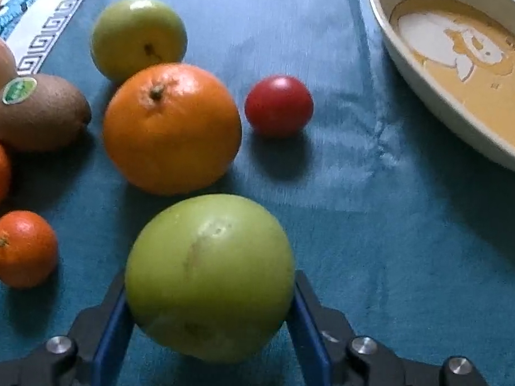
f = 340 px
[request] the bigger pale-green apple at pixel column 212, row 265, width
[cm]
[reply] About 5.0 cm across.
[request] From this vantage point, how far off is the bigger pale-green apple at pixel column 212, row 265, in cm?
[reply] 8.5 cm, roughly.
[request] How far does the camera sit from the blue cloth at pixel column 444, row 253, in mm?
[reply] The camera is 133 mm from the blue cloth at pixel column 444, row 253.
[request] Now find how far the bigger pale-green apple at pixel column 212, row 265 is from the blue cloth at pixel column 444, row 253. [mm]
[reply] ~123 mm
